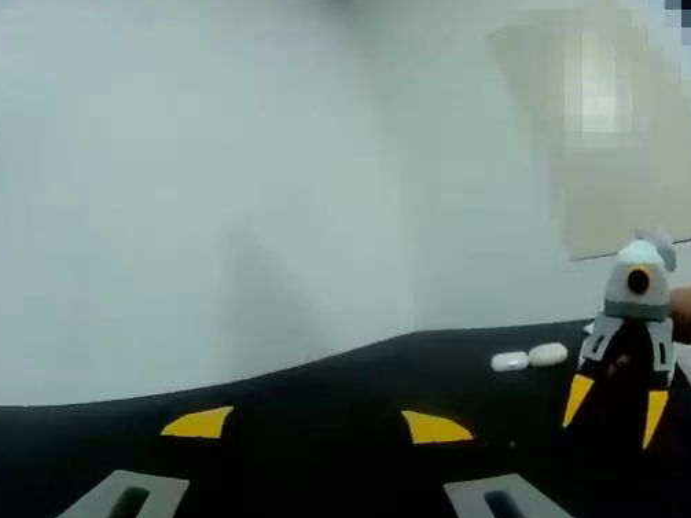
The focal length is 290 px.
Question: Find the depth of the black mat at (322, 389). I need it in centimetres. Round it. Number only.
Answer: 40

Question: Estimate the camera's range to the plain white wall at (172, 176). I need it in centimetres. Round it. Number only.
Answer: 47

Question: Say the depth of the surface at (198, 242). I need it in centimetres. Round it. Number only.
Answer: 49

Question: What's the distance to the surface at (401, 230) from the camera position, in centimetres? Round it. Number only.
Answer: 91

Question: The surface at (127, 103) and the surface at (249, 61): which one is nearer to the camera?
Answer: surface at (127, 103)

